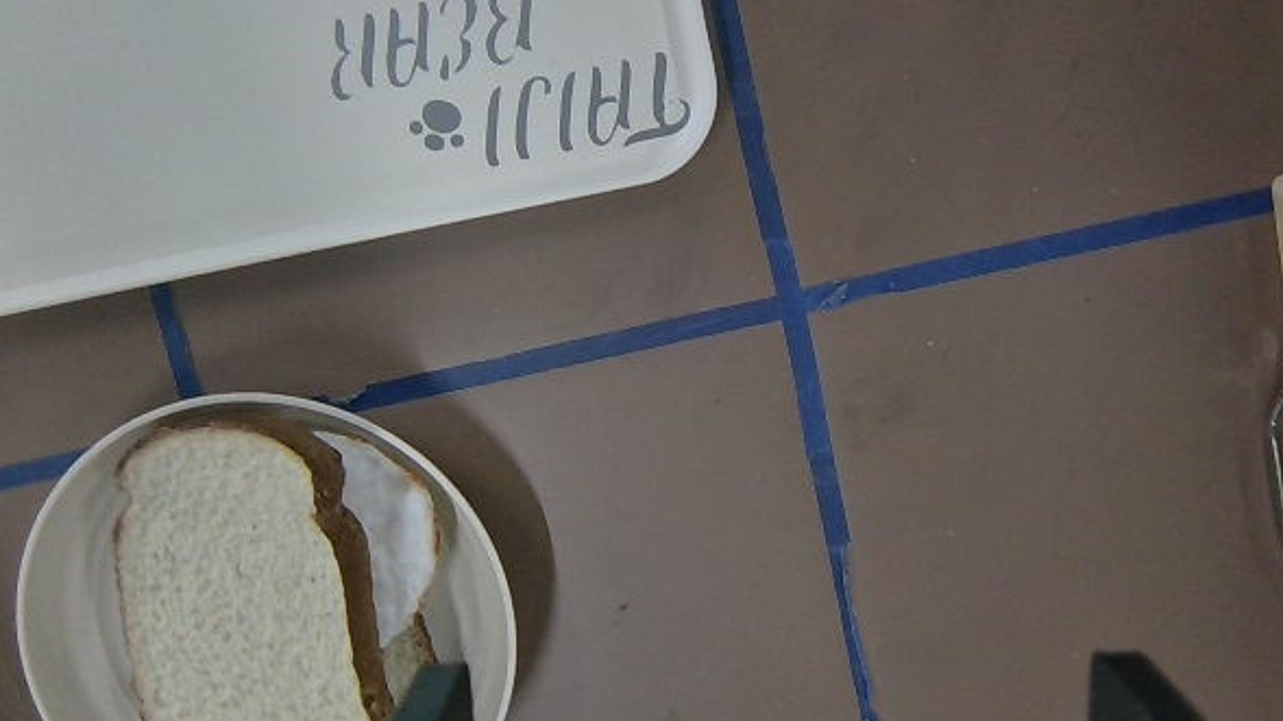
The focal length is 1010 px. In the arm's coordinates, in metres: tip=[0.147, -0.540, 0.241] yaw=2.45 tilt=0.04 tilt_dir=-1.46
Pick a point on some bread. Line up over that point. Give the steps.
Bread: pixel (242, 556)
Where the gripper would land: (750, 409)
Error right in the picture ≈ -0.190 m
Error up in the picture ≈ -0.046 m
Picture right, in the arm's axes = (cos(yaw), sin(yaw)) = (cos(2.45), sin(2.45)) = (-0.770, 0.638)
Picture up, in the arm's axes = (-sin(yaw), cos(yaw)) = (-0.638, -0.770)
Move = error right × picture right + error up × picture up = -0.190 × (-0.770, 0.638) + (-0.046) × (-0.638, -0.770) = (0.176, -0.086) m
New position = tip + move = (0.147, -0.540) + (0.176, -0.086) = (0.323, -0.626) m
Distance to move = √(0.176² + (-0.086)²) = 0.196 m
Lined up before the move (within 0.02 m)? 0.196 ≥ 0.02, so no
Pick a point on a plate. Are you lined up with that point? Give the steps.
Plate: pixel (77, 669)
Where the gripper would land: (750, 409)
Error right in the picture ≈ -0.280 m
Error up in the picture ≈ -0.103 m
Picture right, in the arm's axes = (cos(yaw), sin(yaw)) = (cos(2.45), sin(2.45)) = (-0.770, 0.638)
Picture up, in the arm's axes = (-sin(yaw), cos(yaw)) = (-0.638, -0.770)
Move = error right × picture right + error up × picture up = -0.280 × (-0.770, 0.638) + (-0.103) × (-0.638, -0.770) = (0.281, -0.099) m
New position = tip + move = (0.147, -0.540) + (0.281, -0.099) = (0.428, -0.639) m
Distance to move = √(0.281² + (-0.099)²) = 0.298 m
Lined up (within 0.02 m)? 0.298 ≥ 0.02, so no
